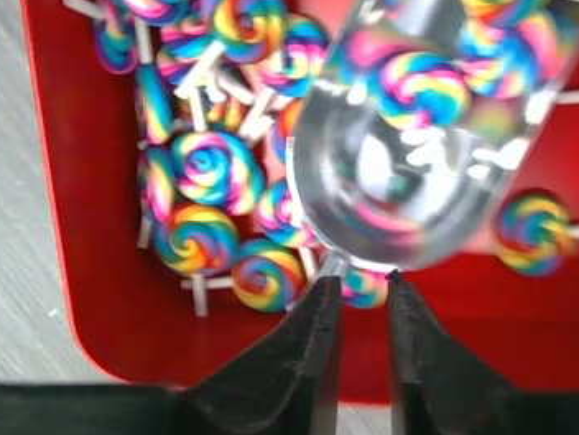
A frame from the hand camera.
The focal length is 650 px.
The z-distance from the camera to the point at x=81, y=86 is 18.3 cm.
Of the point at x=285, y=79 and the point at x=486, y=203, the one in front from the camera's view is the point at x=486, y=203.
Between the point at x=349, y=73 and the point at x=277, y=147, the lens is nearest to the point at x=349, y=73.
